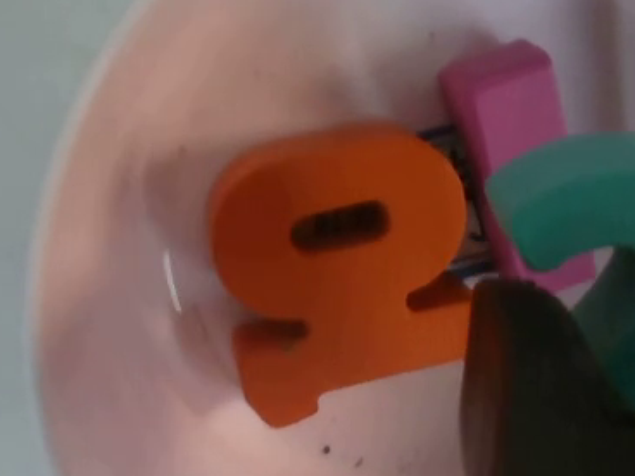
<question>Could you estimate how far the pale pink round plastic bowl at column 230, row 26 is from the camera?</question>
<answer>15.4 cm</answer>
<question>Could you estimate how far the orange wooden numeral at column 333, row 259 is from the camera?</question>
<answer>15.2 cm</answer>
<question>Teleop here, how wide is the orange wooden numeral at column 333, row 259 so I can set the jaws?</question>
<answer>3.4 cm</answer>
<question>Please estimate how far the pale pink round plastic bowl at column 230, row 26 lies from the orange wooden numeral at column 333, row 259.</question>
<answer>3.7 cm</answer>
